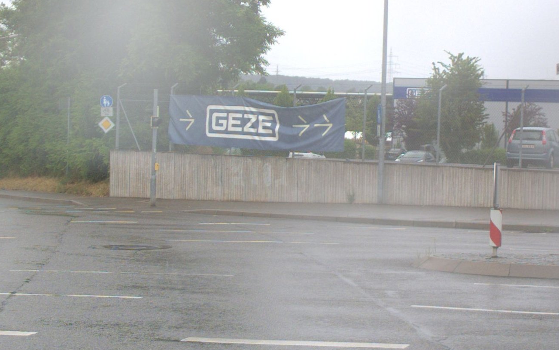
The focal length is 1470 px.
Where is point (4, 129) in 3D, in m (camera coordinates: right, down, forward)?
(-13.67, -2.26, 72.92)

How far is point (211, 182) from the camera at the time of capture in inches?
1747

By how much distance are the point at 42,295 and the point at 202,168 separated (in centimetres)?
2893

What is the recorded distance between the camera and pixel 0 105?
73.3m

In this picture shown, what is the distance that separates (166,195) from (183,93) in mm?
4968

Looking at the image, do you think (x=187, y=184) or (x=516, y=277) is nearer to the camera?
(x=516, y=277)

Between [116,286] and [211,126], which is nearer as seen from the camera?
[116,286]

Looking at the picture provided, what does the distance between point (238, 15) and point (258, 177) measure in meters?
7.04

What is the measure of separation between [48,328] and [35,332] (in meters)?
0.23

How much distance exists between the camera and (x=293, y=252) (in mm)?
22391

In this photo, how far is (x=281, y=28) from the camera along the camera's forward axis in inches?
1918

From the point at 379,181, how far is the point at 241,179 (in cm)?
515

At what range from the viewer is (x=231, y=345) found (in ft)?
38.1

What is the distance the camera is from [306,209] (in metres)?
36.9

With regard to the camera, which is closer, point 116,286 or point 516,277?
point 116,286

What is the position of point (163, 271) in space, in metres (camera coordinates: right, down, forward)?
(-1.48, 1.22, 18.74)

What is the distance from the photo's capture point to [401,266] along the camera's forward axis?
20.1 m

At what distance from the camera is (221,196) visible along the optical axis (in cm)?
4405

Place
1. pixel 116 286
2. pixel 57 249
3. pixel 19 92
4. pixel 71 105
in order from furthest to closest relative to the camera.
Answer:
pixel 19 92 → pixel 71 105 → pixel 57 249 → pixel 116 286

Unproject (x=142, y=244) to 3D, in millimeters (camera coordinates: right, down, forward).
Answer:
(-2261, 1142, 24254)

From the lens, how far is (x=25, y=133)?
222 ft

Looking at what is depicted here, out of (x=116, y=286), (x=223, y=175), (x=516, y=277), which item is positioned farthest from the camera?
(x=223, y=175)

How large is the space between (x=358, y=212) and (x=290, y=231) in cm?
693
